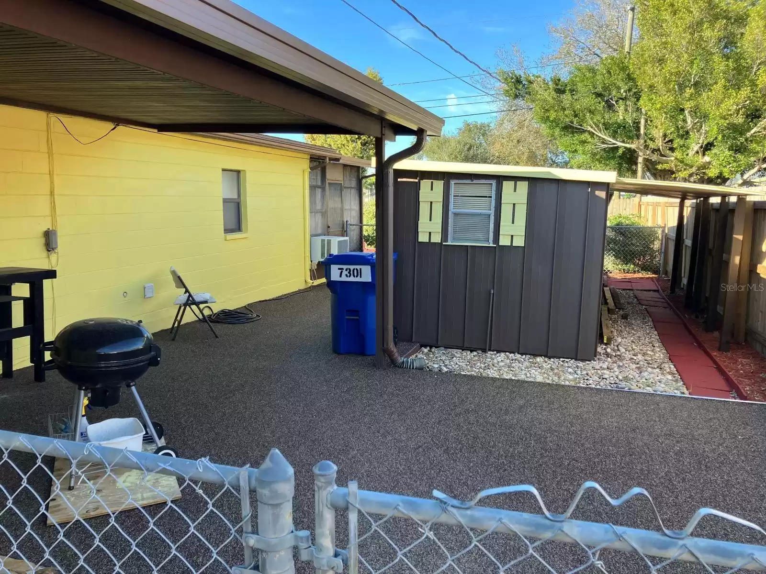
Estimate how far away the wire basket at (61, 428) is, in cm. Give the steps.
Edge pixels: (61, 413), (61, 439)
Physical size: about 16.4 cm
Size in the image = 439 - 413 = 26 px
Focal length: about 550 px
Distance = focal length * physical size / size in the image = 550 * 16.4 / 26 = 346.9 cm
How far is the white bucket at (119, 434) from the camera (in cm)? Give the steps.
Edge pixels: (87, 426), (143, 435)
Physical size: about 33.2 cm
Size in the image = sqrt((143 - 87)^2 + (435 - 426)^2) = 57 px
Distance = focal length * physical size / size in the image = 550 * 33.2 / 57 = 320.4 cm
